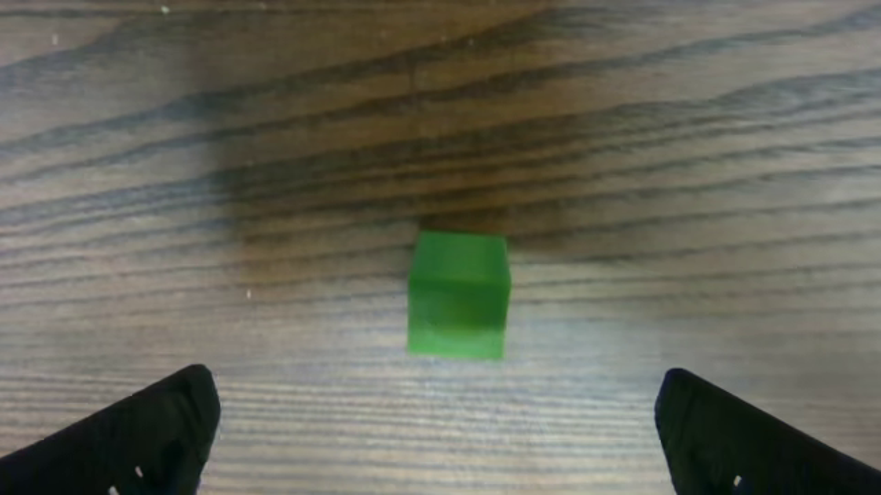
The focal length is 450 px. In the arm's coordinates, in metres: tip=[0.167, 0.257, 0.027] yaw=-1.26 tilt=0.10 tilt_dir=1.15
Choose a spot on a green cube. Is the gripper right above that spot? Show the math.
Green cube: at (460, 275)
Where the gripper would land: (446, 335)
Error right in the picture ≈ 0.003 m
Error up in the picture ≈ 0.016 m
Picture right, in the arm's axes = (cos(yaw), sin(yaw)) = (cos(-1.26), sin(-1.26)) = (0.306, -0.952)
Picture up, in the arm's axes = (-sin(yaw), cos(yaw)) = (0.952, 0.306)
Move = error right · picture right + error up · picture up = 0.003 · (0.306, -0.952) + 0.016 · (0.952, 0.306) = (0.016, 0.002) m
New position = tip + move = (0.167, 0.257) + (0.016, 0.002) = (0.183, 0.259) m
Distance to move = √(0.016² + 0.002²) = 0.016 m
Lined up (within 0.02 m)? 0.016 < 0.02, so yes
